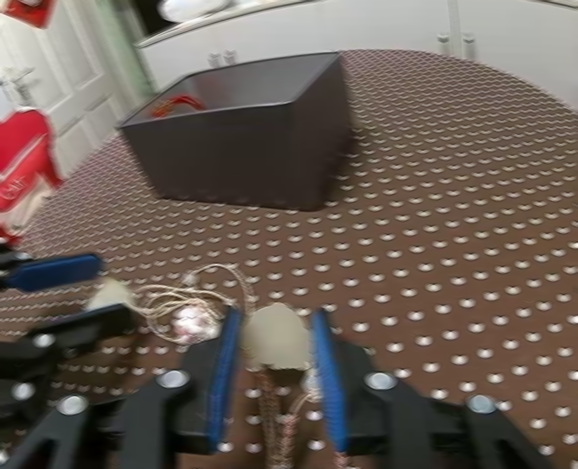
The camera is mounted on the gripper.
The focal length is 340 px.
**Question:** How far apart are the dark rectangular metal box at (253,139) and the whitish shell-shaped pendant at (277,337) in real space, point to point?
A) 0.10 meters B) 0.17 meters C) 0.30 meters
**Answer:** A

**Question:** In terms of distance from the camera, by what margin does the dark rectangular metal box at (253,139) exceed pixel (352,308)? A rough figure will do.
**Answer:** 0.03 meters

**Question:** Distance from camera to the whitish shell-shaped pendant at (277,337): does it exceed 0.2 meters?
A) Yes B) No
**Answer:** B

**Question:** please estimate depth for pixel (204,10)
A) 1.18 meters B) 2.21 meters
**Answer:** A

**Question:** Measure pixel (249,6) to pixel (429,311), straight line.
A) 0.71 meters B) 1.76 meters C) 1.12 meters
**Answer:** C

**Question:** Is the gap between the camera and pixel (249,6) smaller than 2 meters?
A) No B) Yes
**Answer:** B

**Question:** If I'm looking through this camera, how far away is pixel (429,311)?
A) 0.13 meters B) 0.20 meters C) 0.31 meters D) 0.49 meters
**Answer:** A

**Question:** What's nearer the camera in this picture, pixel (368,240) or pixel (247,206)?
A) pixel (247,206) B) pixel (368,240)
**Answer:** B

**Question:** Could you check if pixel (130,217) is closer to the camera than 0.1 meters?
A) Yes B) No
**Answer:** B

